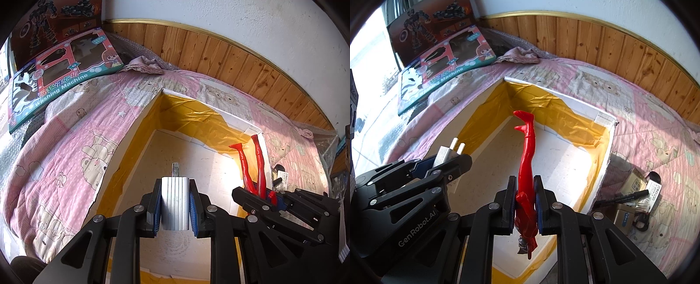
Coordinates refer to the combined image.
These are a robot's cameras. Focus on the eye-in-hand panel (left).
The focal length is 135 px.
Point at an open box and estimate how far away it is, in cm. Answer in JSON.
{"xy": [139, 122], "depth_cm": 20.3}
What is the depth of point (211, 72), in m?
0.54
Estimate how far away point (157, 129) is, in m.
0.32
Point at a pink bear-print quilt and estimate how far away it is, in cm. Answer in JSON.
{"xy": [72, 135], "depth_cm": 27.2}
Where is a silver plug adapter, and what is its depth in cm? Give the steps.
Location: (175, 203)
Edge pixels: (161, 196), (189, 196)
Size in pixels = 189 - 161 = 28 px
Actual size: about 2.2 cm
Depth = focal length * actual size / size in pixels = 135 * 2.2 / 28 = 10.6 cm
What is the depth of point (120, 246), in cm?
4.7
